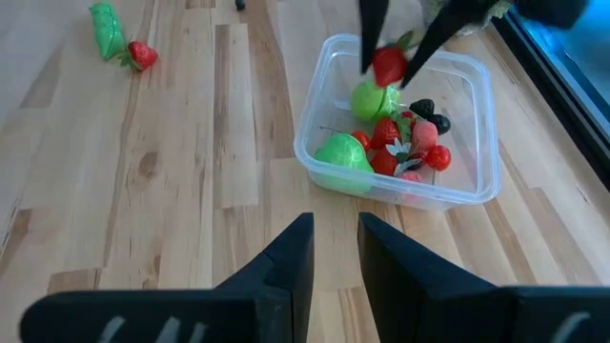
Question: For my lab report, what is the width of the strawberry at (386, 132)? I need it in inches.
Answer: About 1.1in, judging by the image.

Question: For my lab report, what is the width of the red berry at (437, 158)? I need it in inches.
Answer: About 1.0in, judging by the image.

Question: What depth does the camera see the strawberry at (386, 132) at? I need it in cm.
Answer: 31.1cm or so.

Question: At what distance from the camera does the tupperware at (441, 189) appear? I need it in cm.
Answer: Depth: 25.0cm.

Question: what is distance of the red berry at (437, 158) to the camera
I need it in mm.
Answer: Maybe 310mm.

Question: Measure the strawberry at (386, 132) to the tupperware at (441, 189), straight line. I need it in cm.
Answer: About 8.6cm, straight-line.

